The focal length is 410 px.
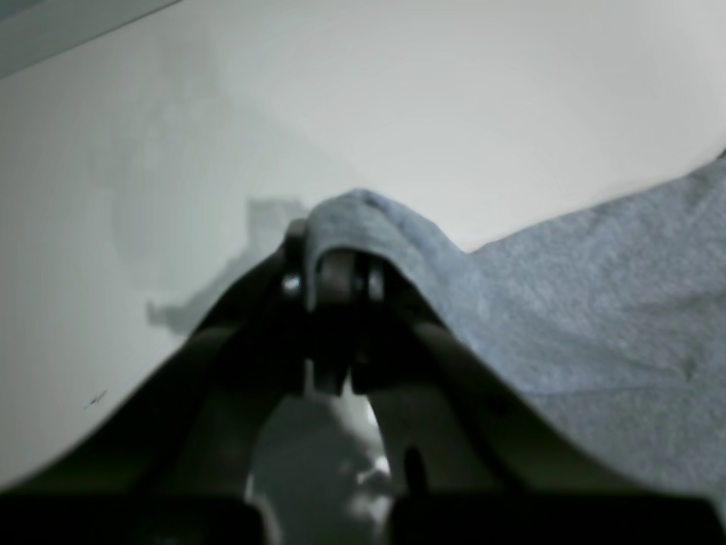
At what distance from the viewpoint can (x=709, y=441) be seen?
0.786ft

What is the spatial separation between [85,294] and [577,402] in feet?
1.100

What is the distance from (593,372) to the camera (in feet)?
0.824

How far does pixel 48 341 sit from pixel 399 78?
318 millimetres

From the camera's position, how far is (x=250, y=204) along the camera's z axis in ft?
0.936

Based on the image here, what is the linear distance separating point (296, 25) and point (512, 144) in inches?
7.27

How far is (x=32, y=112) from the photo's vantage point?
0.321 m

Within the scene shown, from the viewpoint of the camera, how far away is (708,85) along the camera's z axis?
0.951 feet

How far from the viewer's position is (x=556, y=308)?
0.261 m

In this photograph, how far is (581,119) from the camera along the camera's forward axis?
28.6cm

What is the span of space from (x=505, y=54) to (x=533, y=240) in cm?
13.4

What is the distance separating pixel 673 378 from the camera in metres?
0.249

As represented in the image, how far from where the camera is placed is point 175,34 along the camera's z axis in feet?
1.058

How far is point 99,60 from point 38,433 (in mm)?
298

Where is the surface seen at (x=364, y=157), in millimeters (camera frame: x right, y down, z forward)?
(0, -80, 287)

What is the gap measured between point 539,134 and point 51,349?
372 millimetres

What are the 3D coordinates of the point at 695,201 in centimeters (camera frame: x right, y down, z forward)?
(19.8, -4.2, 26.6)

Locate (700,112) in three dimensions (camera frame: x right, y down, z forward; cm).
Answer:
(21.7, -10.3, 28.6)
